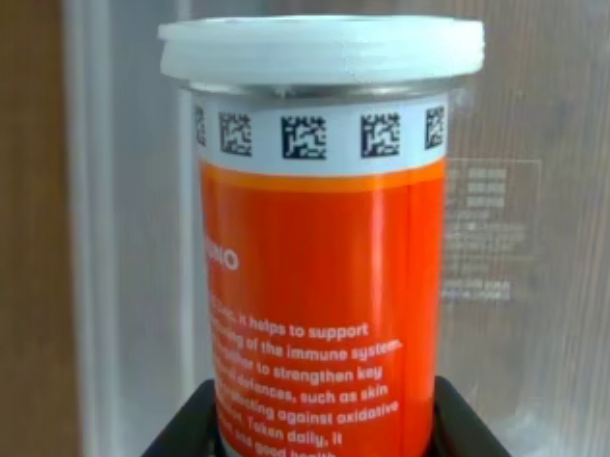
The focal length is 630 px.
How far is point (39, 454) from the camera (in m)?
0.21
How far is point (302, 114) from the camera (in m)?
0.06
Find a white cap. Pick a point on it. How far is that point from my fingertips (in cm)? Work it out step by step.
Where the fingertips would meet: pixel (327, 411), depth ≈ 9.5 cm
White cap: pixel (298, 51), depth ≈ 6.2 cm
Forward = object depth − fingertip depth = 6.2 − 9.5 = -3.3 cm
Right of the fingertips ≈ -0.3 cm
Down from the fingertips ≈ -4.7 cm
Total distance = √(forward² + right² + down²) = √((-3.3)² + (-0.3)² + (-4.7)²) = 5.8 cm
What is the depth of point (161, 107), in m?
0.19
